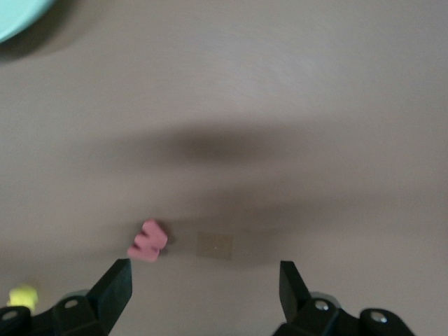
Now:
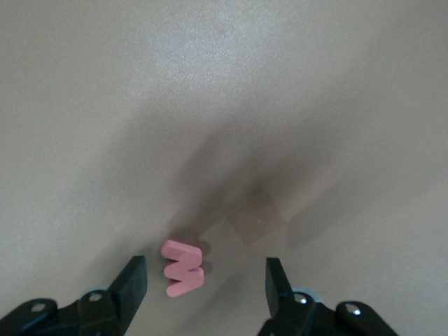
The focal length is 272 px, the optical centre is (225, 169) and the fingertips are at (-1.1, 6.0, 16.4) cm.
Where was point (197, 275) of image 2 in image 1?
[154, 253]
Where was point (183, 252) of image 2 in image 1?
[156, 233]
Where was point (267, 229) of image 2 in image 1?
[216, 255]
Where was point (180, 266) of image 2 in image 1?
[148, 241]
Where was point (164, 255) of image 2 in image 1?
[143, 228]
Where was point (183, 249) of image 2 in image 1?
[157, 231]
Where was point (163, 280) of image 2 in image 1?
[130, 240]
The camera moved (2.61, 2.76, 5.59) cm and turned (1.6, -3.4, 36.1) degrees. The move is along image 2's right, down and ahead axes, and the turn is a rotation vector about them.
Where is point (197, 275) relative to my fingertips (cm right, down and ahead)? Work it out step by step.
In image 1: (154, 253)
Lens distortion: small
Corrected for the turn = (154, 253) rotated by (-1.6, 3.4, -36.1) degrees = (235, 281)
Parallax in x = 235 − 197 = 38 px
Pixels from centre = 235 − 225 = 10 px
Depth = (focal length × move right − pixels from centre × move ahead) ÷ parallax = (272 × 2.61 − 10 × 5.59) ÷ 38 = (709.92 − 55.9) ÷ 38 = 654.02 ÷ 38 = 17.2 cm
Right of the camera = (x − centre x) × depth ÷ focal length = (197 − 225) × 17.2 ÷ 272 = -1.8 cm
Down from the camera = (y − centre y) × depth ÷ focal length = (275 − 169) × 17.2 ÷ 272 = 6.7 cm
From the fingertips = (right, down, depth) − fingertips = (-1.8, 6.7, 17.2) − (-1.1, 6.0, 16.4) = (-0.7, 0.7, 0.8) cm
Between the fingers? maybe
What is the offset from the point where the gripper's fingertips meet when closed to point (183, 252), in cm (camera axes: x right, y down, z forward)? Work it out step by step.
In image 1: (156, 233)
Lens distortion: small
Corrected for the turn = (156, 233) rotated by (-1.6, 3.4, -36.1) degrees = (224, 264)
Parallax in x = 224 − 183 = 41 px
Pixels from centre = 224 − 225 = -1 px
Depth = (focal length × move right − pixels from centre × move ahead) ÷ parallax = (272 × 2.61 − (-1) × 5.59) ÷ 41 = (709.92 − (-5.59)) ÷ 41 = 715.51 ÷ 41 = 17.5 cm
Right of the camera = (x − centre x) × depth ÷ focal length = (183 − 225) × 17.5 ÷ 272 = -2.7 cm
Down from the camera = (y − centre y) × depth ÷ focal length = (252 − 169) × 17.5 ÷ 272 = 5.3 cm
From the fingertips = (right, down, depth) − fingertips = (-2.7, 5.3, 17.5) − (-1.1, 6.0, 16.4) = (-1.6, -0.7, 1.1) cm
Between the fingers? maybe
